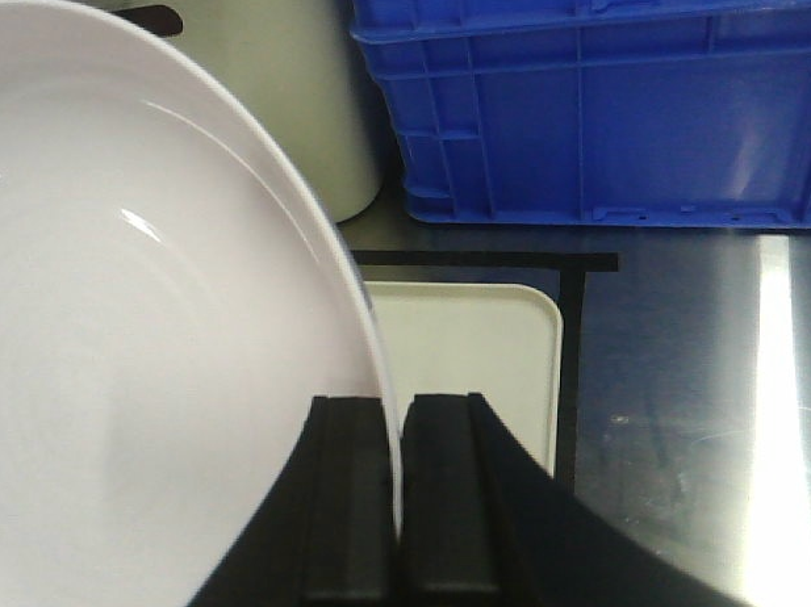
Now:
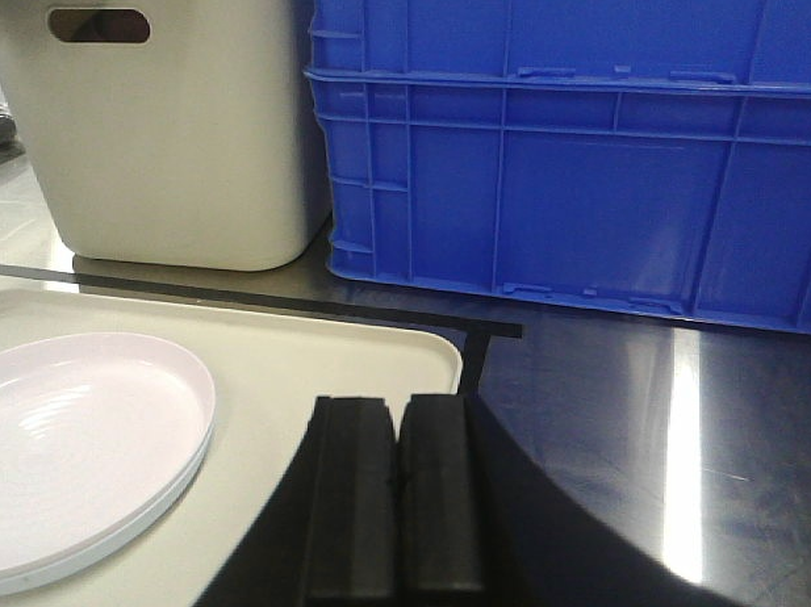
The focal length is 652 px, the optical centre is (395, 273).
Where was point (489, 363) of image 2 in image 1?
[588, 305]
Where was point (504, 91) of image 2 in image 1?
[577, 29]
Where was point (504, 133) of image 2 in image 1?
[581, 70]
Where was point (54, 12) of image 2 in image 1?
hidden
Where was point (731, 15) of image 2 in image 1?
out of view
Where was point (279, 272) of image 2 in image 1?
[357, 220]
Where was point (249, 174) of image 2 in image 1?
[314, 142]
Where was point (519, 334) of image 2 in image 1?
[616, 266]
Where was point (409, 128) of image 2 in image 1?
[474, 77]
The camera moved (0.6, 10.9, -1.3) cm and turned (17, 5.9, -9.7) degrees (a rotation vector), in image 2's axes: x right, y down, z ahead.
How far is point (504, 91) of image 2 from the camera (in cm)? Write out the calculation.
In image 1: (577, 29)
Lens distortion: small
With the camera's turn undone = (577, 29) rotated by (-17, -5.9, 9.7) degrees = (518, 261)
Shift in y = 261 - 91 = 170 px
Pixels from centre = 261 - 273 = -12 px
Depth = (focal length * move down - pixels from centre * move ahead) / shift = (652 * 10.9 - (-12) * (-1.3)) / 170 = (7106.8 - 15.6) / 170 = 7091.2 / 170 = 41.7 cm
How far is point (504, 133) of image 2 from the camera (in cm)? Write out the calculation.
In image 1: (581, 70)
Lens distortion: small
With the camera's turn undone = (581, 70) rotated by (-17, -5.9, 9.7) degrees = (518, 297)
Shift in y = 297 - 133 = 164 px
Pixels from centre = 297 - 273 = 24 px
Depth = (focal length * move down - pixels from centre * move ahead) / shift = (652 * 10.9 - 24 * (-1.3)) / 164 = (7106.8 - (-31.2)) / 164 = 7138 / 164 = 43.5 cm
